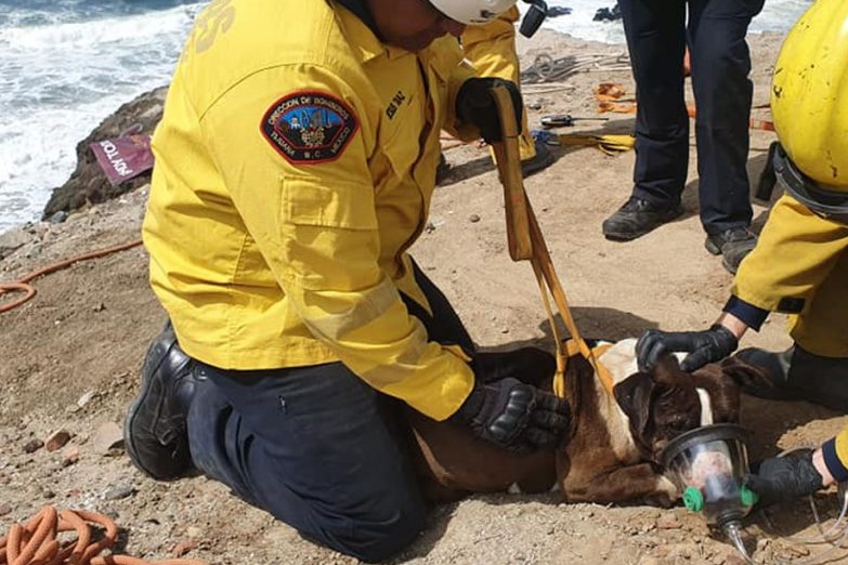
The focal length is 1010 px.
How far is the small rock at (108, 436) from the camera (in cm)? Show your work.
Opposite edges: (90, 438), (123, 438)
Actual span ≈ 11.4 cm
Span in the image = 123 - 90 = 33 px
Depth = focal length · actual span / span in the image = 1010 · 11.4 / 33 = 348.9 cm
